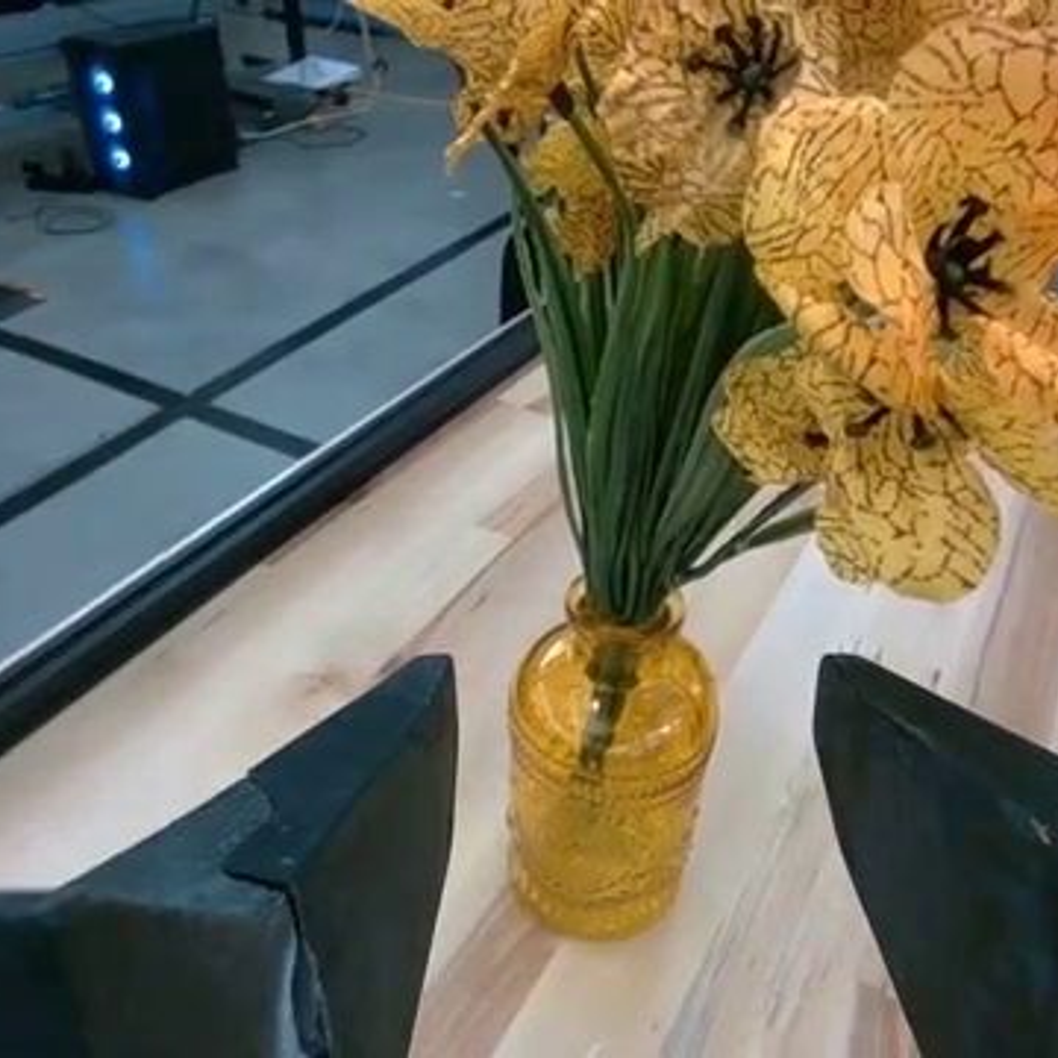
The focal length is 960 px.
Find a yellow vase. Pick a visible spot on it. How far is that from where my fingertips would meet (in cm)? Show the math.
Where the fingertips would meet: pixel (638, 704), depth ≈ 11.0 cm
Yellow vase: pixel (606, 771), depth ≈ 26.8 cm
Ahead = object depth − fingertip depth = 26.8 − 11.0 = 15.8 cm
Right of the fingertips ≈ 0.6 cm
Down from the fingertips ≈ 4.7 cm
Total distance = √(ahead² + right² + down²) = √(15.8² + 0.6² + 4.7²) = 16.5 cm
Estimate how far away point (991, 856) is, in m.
0.071
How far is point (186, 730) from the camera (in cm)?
38.4
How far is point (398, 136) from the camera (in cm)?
406.7
